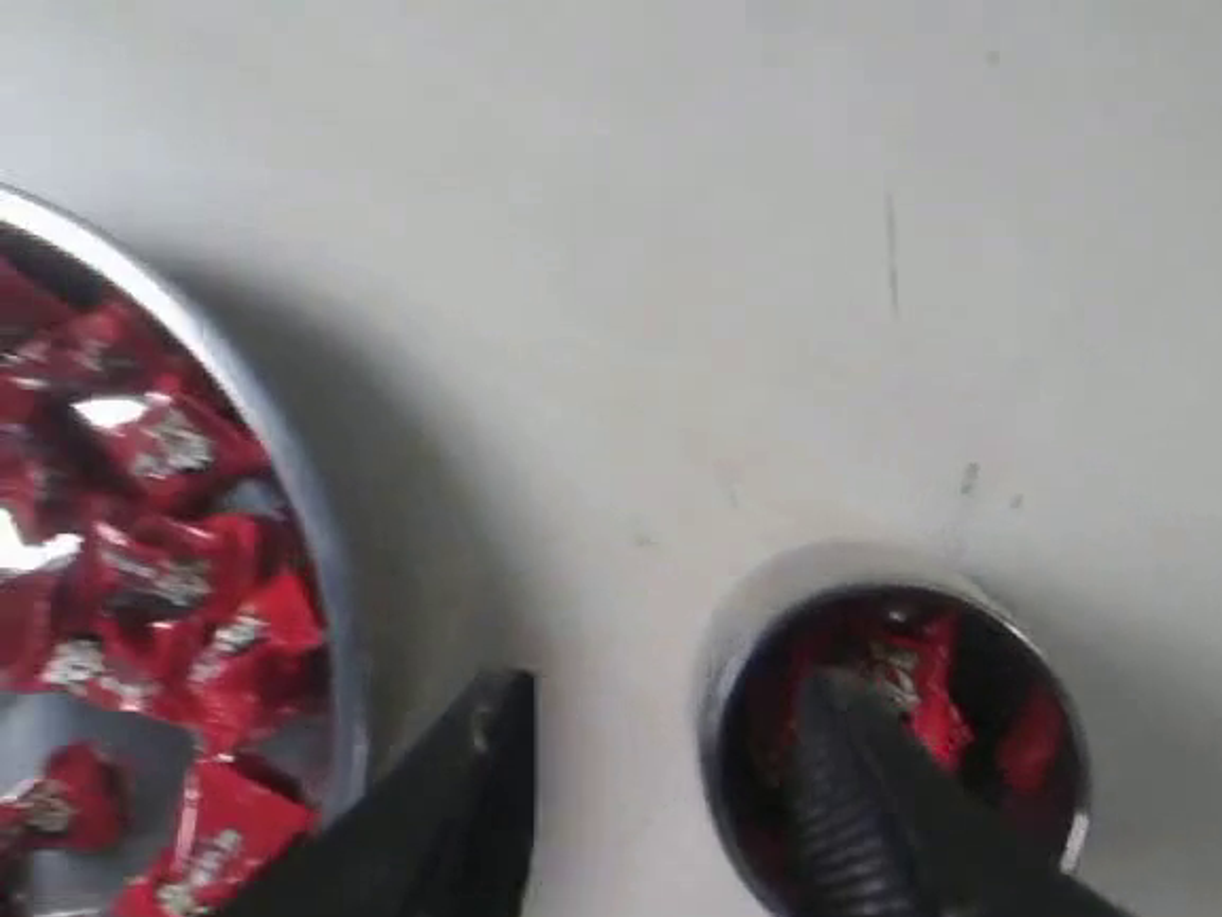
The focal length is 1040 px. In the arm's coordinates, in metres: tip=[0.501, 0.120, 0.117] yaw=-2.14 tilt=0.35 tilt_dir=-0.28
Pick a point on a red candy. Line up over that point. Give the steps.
Red candy: at (246, 678)
Going straight down, the gripper lands at: (718, 586)
Offset right in the picture ~ -0.108 m
Offset up in the picture ~ -0.023 m
Picture right, in the arm's axes = (cos(yaw), sin(yaw)) = (cos(-2.14), sin(-2.14)) = (-0.539, -0.842)
Picture up, in the arm's axes = (-sin(yaw), cos(yaw)) = (0.842, -0.539)
Move = offset right * picture right + offset up * picture up = -0.108 * (-0.539, -0.842) + (-0.023) * (0.842, -0.539) = (0.039, 0.103) m
New position = tip + move = (0.501, 0.120) + (0.039, 0.103) = (0.540, 0.223) m
Distance to move = sqrt(0.039**2 + 0.103**2) = 0.110 m
Lined up before the move (within 0.02 m)? 0.110 >= 0.02, so no
